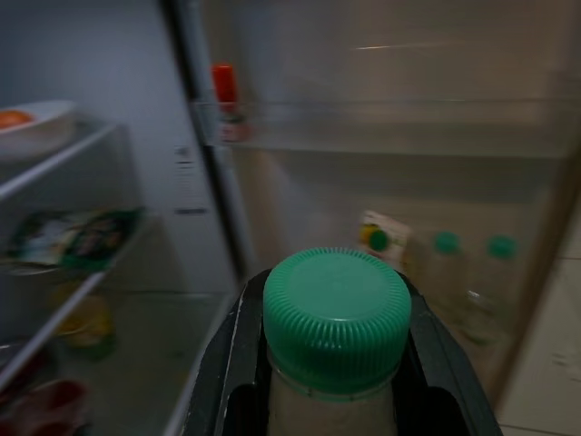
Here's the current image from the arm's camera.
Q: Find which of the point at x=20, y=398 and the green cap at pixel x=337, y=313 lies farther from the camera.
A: The point at x=20, y=398.
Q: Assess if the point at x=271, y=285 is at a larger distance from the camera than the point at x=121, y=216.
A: No.
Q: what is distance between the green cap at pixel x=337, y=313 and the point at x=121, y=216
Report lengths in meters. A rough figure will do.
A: 0.61 m.
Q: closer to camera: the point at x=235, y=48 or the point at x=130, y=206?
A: The point at x=235, y=48.
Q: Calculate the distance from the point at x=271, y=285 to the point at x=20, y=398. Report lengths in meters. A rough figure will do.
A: 0.63 m.
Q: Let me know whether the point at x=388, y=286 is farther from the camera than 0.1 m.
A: No.
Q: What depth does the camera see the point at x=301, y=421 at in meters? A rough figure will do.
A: 0.07 m.
